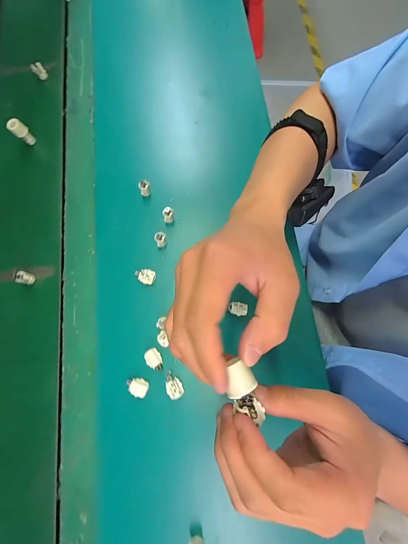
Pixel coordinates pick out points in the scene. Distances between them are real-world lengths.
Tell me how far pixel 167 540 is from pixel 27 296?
39.2 cm

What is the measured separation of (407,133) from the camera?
22.6 cm

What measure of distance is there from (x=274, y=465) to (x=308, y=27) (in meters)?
2.092

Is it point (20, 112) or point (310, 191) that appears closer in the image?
point (310, 191)

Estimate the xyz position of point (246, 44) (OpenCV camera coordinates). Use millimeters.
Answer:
(80, -431, 471)

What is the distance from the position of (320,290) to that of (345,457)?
0.829 ft

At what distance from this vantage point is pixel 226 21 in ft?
1.596

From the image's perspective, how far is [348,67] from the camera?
25.8 centimetres

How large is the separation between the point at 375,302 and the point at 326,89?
245 mm

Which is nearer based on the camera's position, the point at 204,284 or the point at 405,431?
the point at 204,284

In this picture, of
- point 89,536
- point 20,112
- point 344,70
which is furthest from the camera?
point 20,112

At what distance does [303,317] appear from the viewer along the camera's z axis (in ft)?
1.197

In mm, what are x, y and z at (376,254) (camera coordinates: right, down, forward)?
(186, -19, 267)

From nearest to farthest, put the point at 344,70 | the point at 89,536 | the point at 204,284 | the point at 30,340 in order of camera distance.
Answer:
the point at 204,284 → the point at 344,70 → the point at 89,536 → the point at 30,340

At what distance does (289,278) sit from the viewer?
0.535ft

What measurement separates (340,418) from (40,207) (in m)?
0.627

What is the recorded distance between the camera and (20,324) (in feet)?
1.237

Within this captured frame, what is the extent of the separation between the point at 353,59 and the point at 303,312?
302mm

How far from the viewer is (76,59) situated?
18.56 inches

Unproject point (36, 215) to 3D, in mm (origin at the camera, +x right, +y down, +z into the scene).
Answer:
(-362, -122, 538)

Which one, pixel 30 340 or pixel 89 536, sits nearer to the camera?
pixel 89 536

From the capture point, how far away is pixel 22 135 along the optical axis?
41.7 centimetres

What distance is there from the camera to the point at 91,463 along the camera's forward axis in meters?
0.313
